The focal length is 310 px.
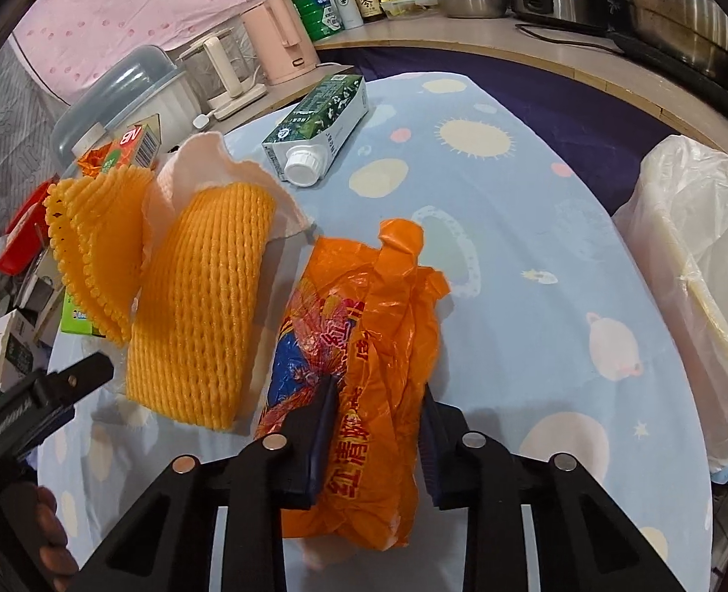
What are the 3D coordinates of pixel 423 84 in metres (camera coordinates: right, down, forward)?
(0.070, -0.259, 0.306)

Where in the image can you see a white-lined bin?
(704, 252)

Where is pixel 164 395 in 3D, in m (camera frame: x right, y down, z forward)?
(-0.097, 0.047, 0.120)

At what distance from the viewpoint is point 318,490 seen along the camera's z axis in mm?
68

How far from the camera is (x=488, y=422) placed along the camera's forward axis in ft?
0.385

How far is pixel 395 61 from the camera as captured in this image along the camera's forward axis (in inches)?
21.24

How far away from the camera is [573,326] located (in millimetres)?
128

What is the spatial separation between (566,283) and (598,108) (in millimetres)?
338

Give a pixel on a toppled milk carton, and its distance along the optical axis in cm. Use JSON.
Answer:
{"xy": [318, 123], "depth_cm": 21.3}

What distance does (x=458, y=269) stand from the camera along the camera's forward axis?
0.162 meters

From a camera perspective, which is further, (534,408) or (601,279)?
(601,279)

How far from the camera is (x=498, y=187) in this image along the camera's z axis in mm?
188

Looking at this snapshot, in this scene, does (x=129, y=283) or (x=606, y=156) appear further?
(x=606, y=156)

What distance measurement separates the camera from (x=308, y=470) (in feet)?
0.228

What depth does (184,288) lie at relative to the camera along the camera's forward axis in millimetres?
130

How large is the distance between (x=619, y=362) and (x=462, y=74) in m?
0.541

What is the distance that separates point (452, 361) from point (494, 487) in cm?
8.2

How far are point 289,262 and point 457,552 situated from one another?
0.617ft
